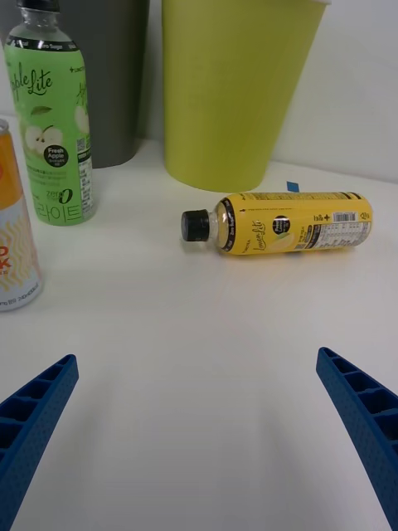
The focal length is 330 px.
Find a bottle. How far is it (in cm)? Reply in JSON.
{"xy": [50, 124], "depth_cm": 28.4}
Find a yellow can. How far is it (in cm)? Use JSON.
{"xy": [282, 222], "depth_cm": 31.9}
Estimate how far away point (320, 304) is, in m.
0.307
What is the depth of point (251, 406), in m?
0.219
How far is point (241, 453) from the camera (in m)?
0.194
